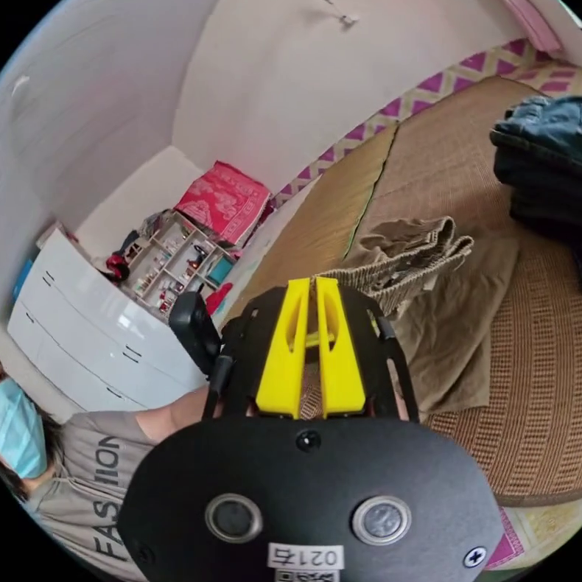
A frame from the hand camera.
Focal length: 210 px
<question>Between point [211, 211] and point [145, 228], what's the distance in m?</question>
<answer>Around 1.20 metres.</answer>
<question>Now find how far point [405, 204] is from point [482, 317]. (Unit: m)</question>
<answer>roughly 0.54 metres</answer>
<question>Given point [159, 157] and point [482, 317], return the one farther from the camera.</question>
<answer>Point [159, 157].</answer>
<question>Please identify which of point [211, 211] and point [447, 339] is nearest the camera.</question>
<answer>point [447, 339]</answer>
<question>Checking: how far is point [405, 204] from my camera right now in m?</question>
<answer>Maybe 0.64 metres.</answer>
